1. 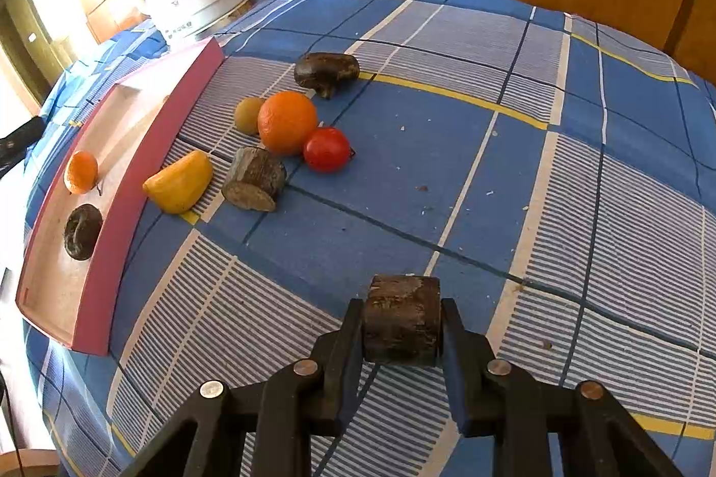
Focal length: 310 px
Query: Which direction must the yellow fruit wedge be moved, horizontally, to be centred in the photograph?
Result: Right.
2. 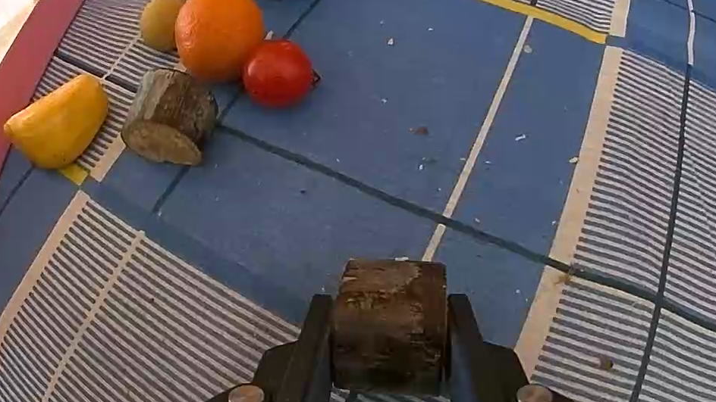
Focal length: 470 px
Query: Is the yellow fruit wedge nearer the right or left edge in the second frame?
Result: Left.
